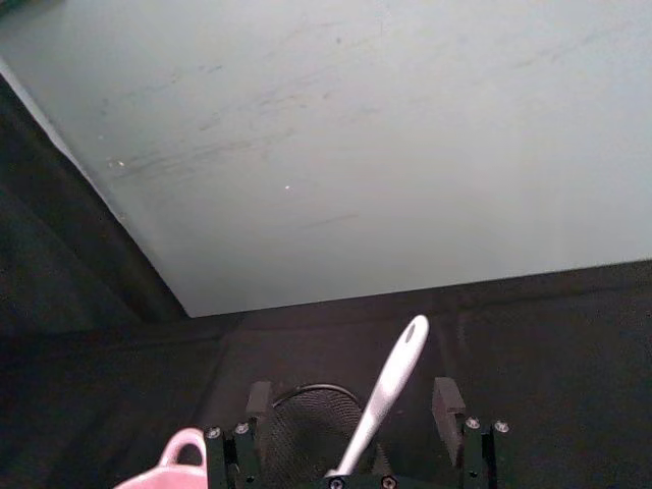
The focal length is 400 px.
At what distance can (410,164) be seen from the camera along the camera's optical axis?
2.299 ft

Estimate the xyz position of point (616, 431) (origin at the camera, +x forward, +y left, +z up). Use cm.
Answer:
(28.0, -20.5, -13.1)

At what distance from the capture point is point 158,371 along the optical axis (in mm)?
510

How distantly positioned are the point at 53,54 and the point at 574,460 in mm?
926

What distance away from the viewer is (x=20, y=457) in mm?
471

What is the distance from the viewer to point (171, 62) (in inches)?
26.65

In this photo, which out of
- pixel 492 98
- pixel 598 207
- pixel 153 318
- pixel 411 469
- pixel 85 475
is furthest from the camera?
pixel 153 318

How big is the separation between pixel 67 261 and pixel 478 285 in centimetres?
83.4

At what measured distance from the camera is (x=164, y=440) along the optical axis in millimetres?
414

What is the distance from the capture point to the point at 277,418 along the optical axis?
0.894 ft

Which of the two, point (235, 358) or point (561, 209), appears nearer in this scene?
point (235, 358)

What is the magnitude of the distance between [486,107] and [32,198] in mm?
861

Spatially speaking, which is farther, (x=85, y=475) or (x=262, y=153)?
(x=262, y=153)

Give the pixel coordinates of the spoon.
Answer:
[392, 382]

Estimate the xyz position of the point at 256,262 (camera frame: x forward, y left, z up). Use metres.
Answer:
(0.903, 0.155, -0.039)

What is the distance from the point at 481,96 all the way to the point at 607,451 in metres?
0.508

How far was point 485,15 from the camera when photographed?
1.817ft

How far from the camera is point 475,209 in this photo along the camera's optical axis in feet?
2.386
